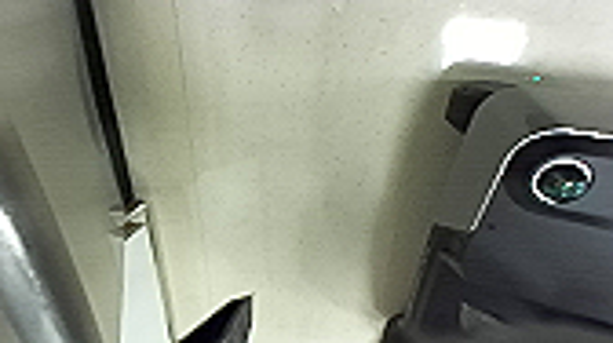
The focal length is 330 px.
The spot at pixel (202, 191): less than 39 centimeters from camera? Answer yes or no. no
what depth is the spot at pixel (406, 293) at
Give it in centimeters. I'd say 82.4 centimeters.
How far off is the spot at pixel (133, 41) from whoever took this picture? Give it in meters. About 0.708 meters.
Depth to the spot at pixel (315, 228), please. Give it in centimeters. I'd estimate 81.1 centimeters.
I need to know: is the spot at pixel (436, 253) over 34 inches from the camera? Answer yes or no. no
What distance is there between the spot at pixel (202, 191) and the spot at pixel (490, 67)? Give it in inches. My estimate is 26.8 inches.
